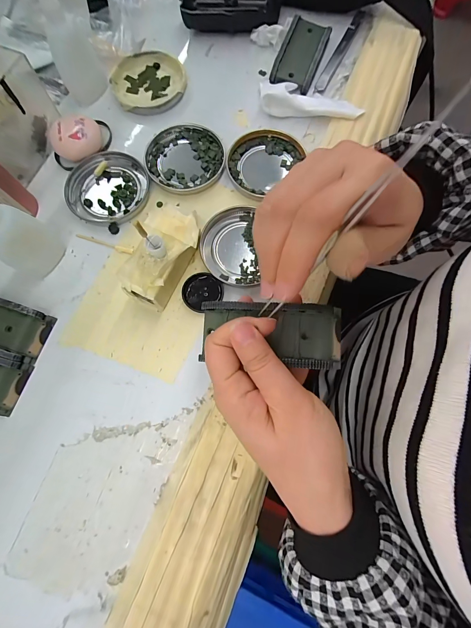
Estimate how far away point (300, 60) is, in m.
0.314
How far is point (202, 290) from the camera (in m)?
0.259
